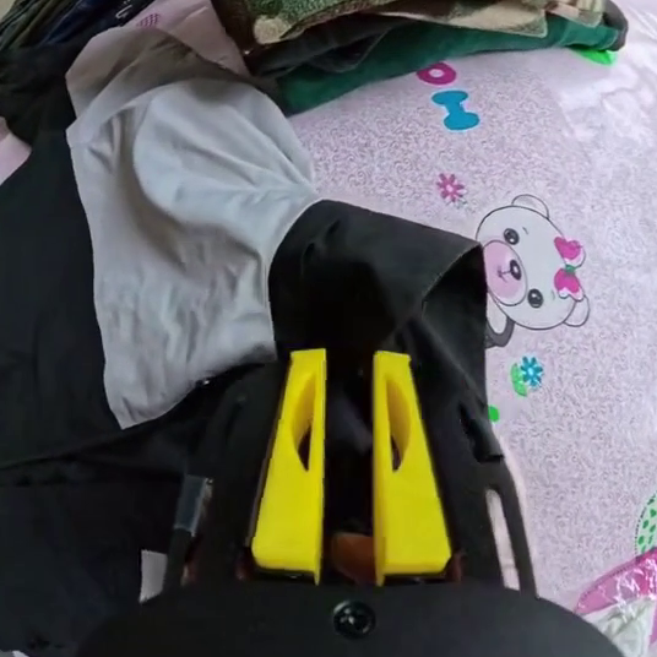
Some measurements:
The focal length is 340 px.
Q: Does the camera see point <555, 114> from a shorter distance than point <588, 473>? True or false?
A: false
Q: How much is the distance from point <602, 395> to point <541, 508>? A rough figure will do.
A: ~99 mm
Q: Point <541, 508>: less than 500 mm from camera? True or false?
A: true
Q: please estimate depth for point <602, 395>
A rough figure will do.
A: It's roughly 209 mm from the lens.
Q: Find the depth of point <499, 397>. A rough figure will do.
A: It's about 222 mm away.
Q: How much distance lies between point <612, 584> and point <555, 114>, point to point? A rough figure will do.
A: I'd say 430 mm.
